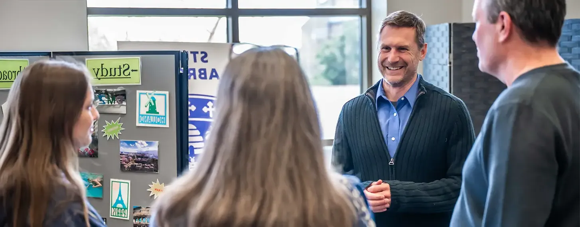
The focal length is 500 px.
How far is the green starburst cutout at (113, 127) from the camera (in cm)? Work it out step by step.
Edge pixels: (103, 129), (125, 129)
Real size ≈ 9.0 cm
Size in pixels = 125 − 103 = 22 px
Depth = focal length × real size ÷ size in pixels = 500 × 9.0 ÷ 22 = 204.5 cm
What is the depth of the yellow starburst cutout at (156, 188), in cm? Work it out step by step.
Edge pixels: (149, 196), (163, 183)
Real size ≈ 7.5 cm
Size in pixels = √((163 − 149)² + (196 − 183)²) = 19 px
Depth = focal length × real size ÷ size in pixels = 500 × 7.5 ÷ 19 = 197.4 cm
